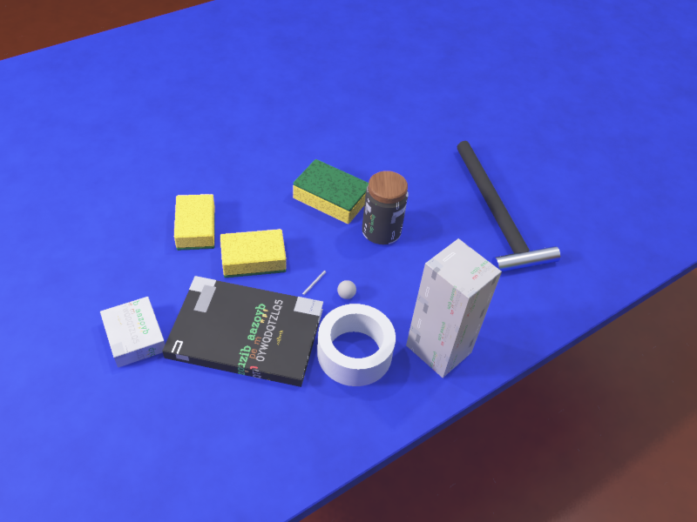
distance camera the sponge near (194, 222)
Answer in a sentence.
From where the picture was taken, the sponge near (194, 222) is about 112.7 cm away.
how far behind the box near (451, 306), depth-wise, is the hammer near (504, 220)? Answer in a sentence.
From the viewpoint, the hammer near (504, 220) is farther than the box near (451, 306) by approximately 28.8 cm.
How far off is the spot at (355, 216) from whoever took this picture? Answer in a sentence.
The distance from the camera to the spot at (355, 216) is 119.9 cm.
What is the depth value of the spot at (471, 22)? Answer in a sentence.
The spot at (471, 22) has a depth from the camera of 161.2 cm.
